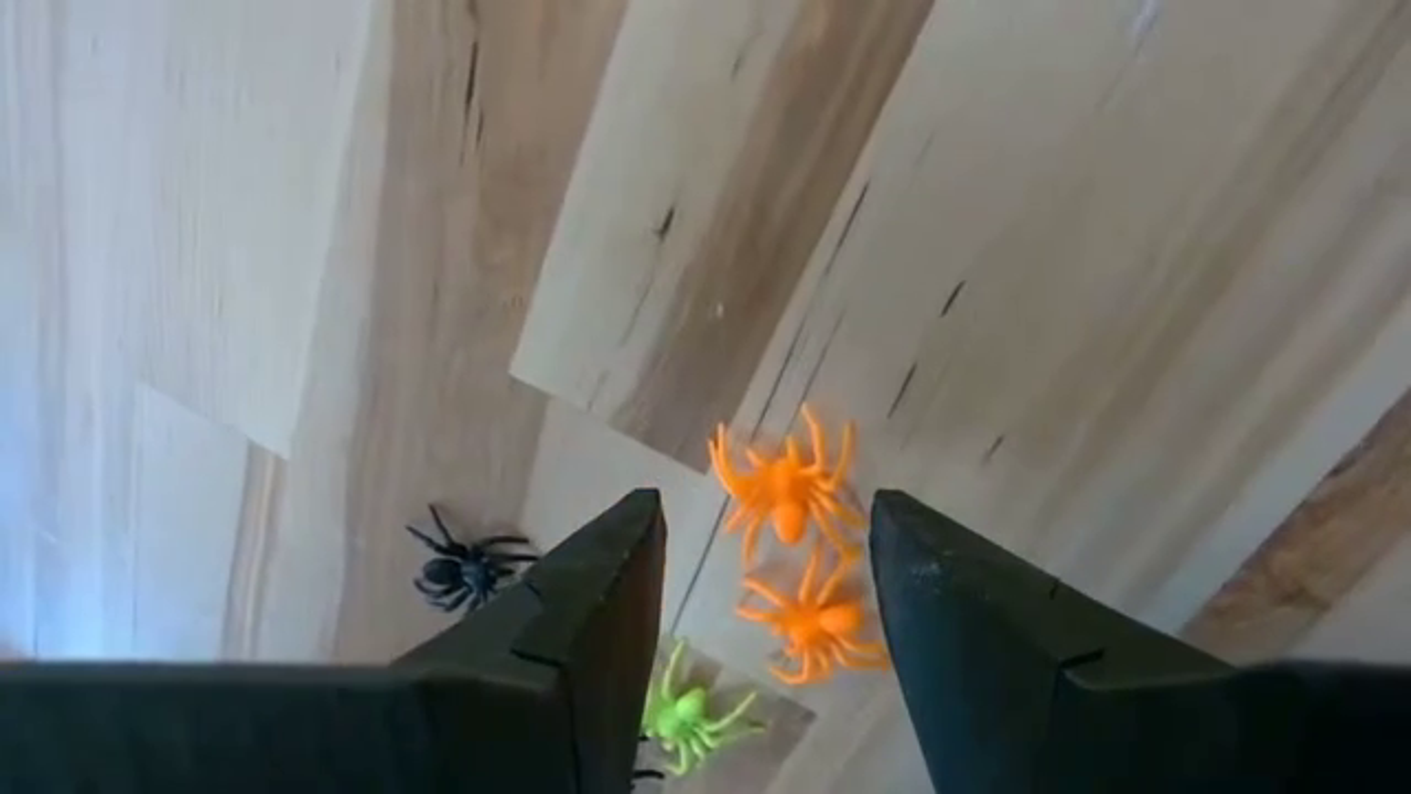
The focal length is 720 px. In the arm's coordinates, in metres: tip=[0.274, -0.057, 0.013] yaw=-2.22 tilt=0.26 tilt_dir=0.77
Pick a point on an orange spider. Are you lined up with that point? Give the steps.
Orange spider: pixel (785, 492)
Going straight down, the gripper lands at: (798, 467)
Offset right in the picture ≈ -0.002 m
Offset up in the picture ≈ -0.005 m
Picture right, in the arm's axes = (cos(yaw), sin(yaw)) = (cos(-2.22), sin(-2.22)) = (-0.605, -0.797)
Picture up, in the arm's axes = (-sin(yaw), cos(yaw)) = (0.797, -0.605)
Move = offset right × picture right + offset up × picture up = -0.002 × (-0.605, -0.797) + (-0.005) × (0.797, -0.605) = (-0.003, 0.005) m
Goal = tip + move = (0.274, -0.057) + (-0.003, 0.005) = (0.271, -0.052) m
Distance to move = √((-0.003)² + 0.005²) = 0.006 m
Lined up (within 0.02 m)? 0.006 < 0.02, so yes
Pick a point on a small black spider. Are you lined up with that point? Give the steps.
Small black spider: pixel (468, 570)
Going straight down, the gripper lands at: (798, 467)
Offset right in the picture ≈ -0.072 m
Offset up in the picture ≈ -0.032 m
Picture right, in the arm's axes = (cos(yaw), sin(yaw)) = (cos(-2.22), sin(-2.22)) = (-0.605, -0.797)
Picture up, in the arm's axes = (-sin(yaw), cos(yaw)) = (0.797, -0.605)
Move = offset right × picture right + offset up × picture up = -0.072 × (-0.605, -0.797) + (-0.032) × (0.797, -0.605) = (0.018, 0.077) m
Goal = tip + move = (0.274, -0.057) + (0.018, 0.077) = (0.292, 0.020) m
Distance to move = √(0.018² + 0.077²) = 0.079 m
Lined up (within 0.02 m)? 0.079 ≥ 0.02, so no
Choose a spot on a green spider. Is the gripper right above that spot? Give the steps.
Green spider: pixel (688, 735)
Going straight down, the gripper lands at: (798, 467)
Offset right in the picture ≈ -0.022 m
Offset up in the picture ≈ -0.068 m
Picture right, in the arm's axes = (cos(yaw), sin(yaw)) = (cos(-2.22), sin(-2.22)) = (-0.605, -0.797)
Picture up, in the arm's axes = (-sin(yaw), cos(yaw)) = (0.797, -0.605)
Move = offset right × picture right + offset up × picture up = -0.022 × (-0.605, -0.797) + (-0.068) × (0.797, -0.605) = (-0.041, 0.059) m
Goal = tip + move = (0.274, -0.057) + (-0.041, 0.059) = (0.233, 0.002) m
Distance to move = √((-0.041)² + 0.059²) = 0.072 m
Lined up (within 0.02 m)? 0.072 ≥ 0.02, so no
